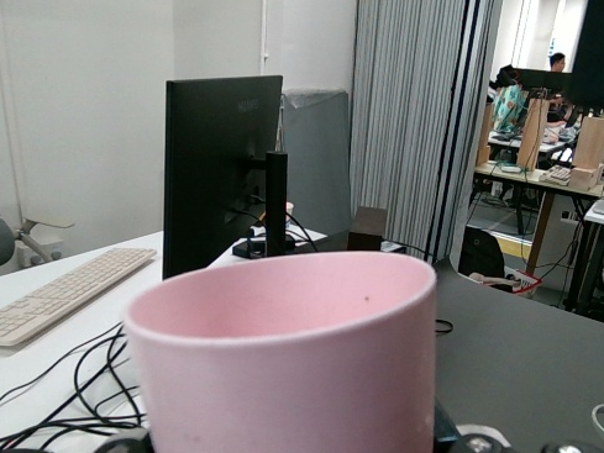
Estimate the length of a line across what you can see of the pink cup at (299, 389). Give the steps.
Actual size: about 5.8 cm
Edge pixels: (142, 389), (434, 389)
Size in the image = 434 - 142 = 292 px
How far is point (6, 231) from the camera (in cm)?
168.7
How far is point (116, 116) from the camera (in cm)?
230.7
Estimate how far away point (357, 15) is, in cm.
248.0
